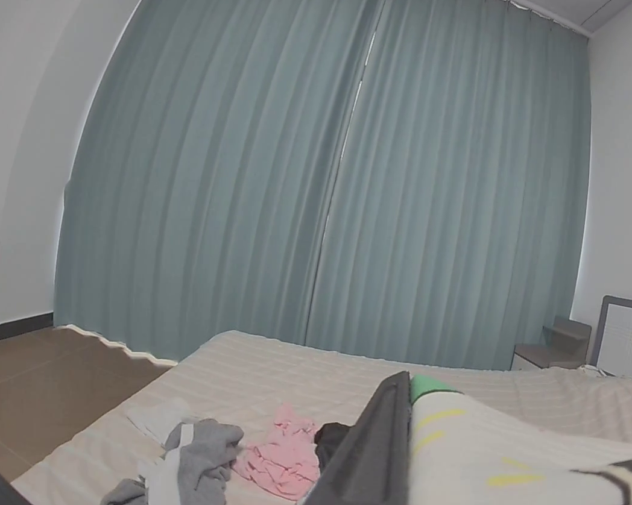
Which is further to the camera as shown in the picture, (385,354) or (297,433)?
(385,354)

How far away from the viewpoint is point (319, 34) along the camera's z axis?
1.658 meters

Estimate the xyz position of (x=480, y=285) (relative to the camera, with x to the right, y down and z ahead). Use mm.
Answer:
(939, 212, 1651)

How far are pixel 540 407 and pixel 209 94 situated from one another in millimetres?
2257

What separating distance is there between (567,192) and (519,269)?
0.642 m

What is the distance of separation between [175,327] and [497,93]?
2.433 metres

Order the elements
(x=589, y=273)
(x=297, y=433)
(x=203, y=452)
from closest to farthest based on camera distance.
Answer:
1. (x=203, y=452)
2. (x=297, y=433)
3. (x=589, y=273)

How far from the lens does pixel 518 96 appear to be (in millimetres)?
1567

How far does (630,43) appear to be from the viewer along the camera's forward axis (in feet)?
3.433

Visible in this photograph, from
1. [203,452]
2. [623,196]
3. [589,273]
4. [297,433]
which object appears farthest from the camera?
[589,273]

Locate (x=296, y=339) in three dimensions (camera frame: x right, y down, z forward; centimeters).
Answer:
(-11.7, 47.1, 172.8)

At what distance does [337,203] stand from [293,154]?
0.363 m

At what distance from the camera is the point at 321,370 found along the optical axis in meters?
1.202

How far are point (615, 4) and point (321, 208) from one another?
2.523 m

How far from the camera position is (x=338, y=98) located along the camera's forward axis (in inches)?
65.48

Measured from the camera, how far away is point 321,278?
1.710 m

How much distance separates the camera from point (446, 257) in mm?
1660

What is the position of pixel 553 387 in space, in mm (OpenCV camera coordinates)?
(995, 647, 1070)

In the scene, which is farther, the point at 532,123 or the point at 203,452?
the point at 532,123

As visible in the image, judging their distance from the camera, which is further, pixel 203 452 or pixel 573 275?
pixel 573 275

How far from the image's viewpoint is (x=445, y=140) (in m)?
1.626

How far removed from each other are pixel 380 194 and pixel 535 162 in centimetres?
104.9

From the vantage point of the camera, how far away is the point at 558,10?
140.9 centimetres
